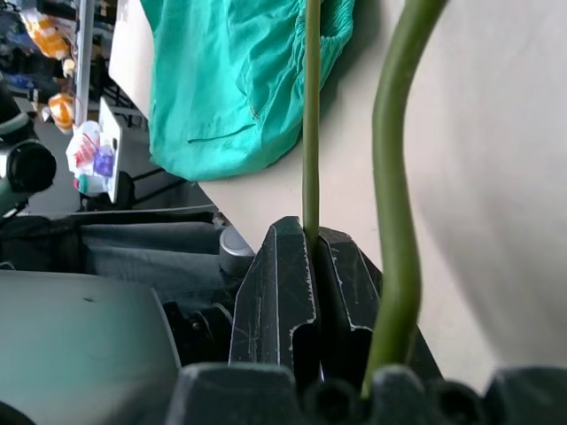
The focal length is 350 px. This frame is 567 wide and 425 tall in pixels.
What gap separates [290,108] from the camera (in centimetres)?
19.2

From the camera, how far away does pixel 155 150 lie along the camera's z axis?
363 mm

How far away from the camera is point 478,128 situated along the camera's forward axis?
0.130 m

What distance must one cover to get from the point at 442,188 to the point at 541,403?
106mm

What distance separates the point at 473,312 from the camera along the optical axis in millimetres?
131

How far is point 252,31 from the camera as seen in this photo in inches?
8.05

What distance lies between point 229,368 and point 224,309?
1.186ft

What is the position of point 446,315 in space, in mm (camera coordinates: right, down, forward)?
(66, 42, 138)

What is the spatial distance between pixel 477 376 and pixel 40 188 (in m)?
0.522

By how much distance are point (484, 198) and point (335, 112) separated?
91 millimetres

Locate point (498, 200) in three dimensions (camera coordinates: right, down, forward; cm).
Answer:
(7.7, -0.3, 12.4)

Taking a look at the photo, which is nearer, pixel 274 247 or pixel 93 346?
pixel 274 247

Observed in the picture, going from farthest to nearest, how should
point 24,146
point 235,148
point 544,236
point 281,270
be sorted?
1. point 24,146
2. point 235,148
3. point 544,236
4. point 281,270

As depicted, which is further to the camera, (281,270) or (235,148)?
(235,148)

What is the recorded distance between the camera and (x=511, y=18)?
123mm

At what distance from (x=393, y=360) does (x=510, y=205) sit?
0.095 meters

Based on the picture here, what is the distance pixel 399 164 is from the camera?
0.057 meters

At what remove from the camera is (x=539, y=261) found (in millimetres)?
116

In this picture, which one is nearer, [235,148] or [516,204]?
[516,204]

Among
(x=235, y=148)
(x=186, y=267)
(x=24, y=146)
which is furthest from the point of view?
(x=186, y=267)

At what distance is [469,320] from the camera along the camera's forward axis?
132 mm

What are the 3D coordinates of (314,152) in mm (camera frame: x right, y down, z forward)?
(8, -14, 84)

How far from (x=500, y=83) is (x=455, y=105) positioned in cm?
1.6
